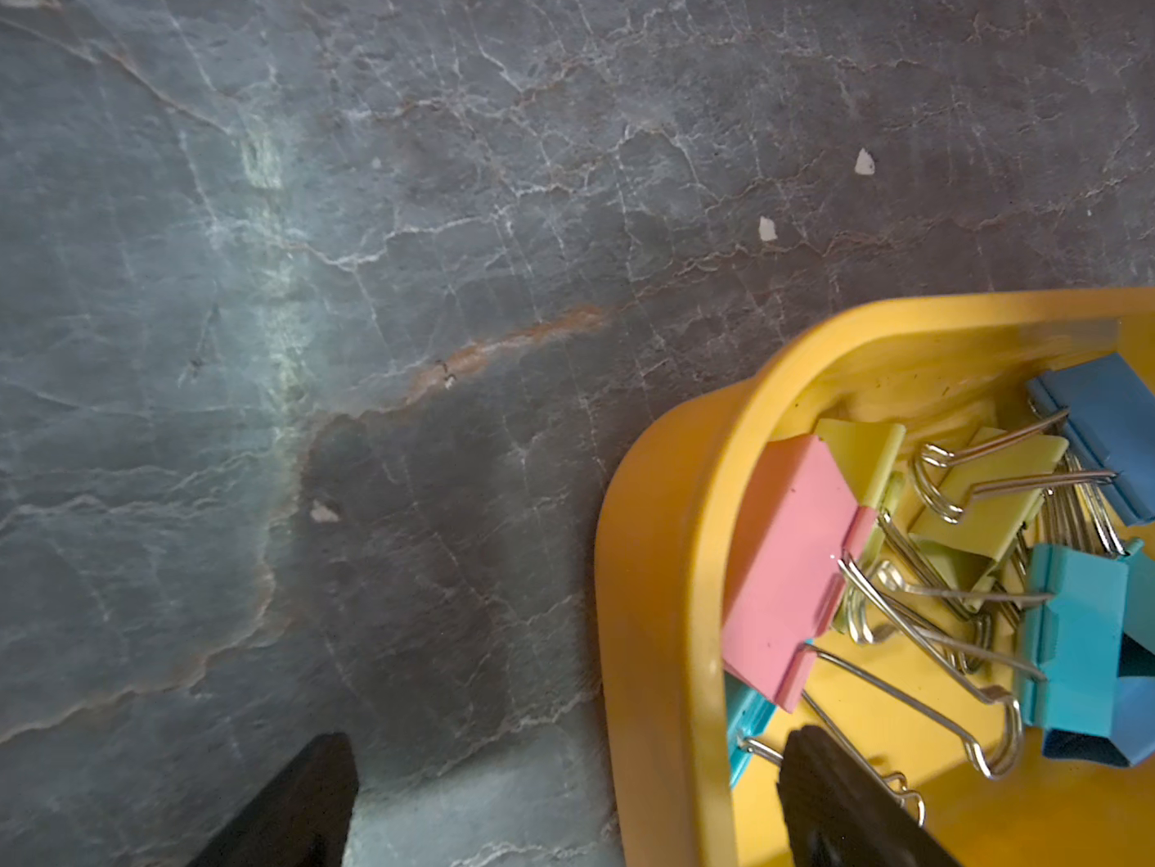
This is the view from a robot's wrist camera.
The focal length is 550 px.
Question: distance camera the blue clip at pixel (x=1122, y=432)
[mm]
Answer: 173 millimeters

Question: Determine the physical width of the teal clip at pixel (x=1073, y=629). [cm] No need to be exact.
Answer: 3 centimeters

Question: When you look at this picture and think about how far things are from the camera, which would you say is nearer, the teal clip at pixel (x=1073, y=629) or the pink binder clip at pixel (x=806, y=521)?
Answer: the pink binder clip

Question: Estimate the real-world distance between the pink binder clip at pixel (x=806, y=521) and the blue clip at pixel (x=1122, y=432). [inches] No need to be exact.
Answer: 5 inches

